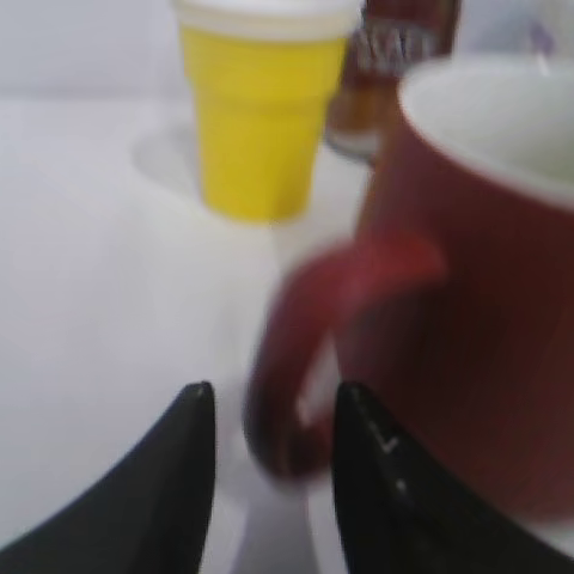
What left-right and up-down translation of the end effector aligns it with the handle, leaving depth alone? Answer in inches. 0.7 in to the right, 1.5 in up
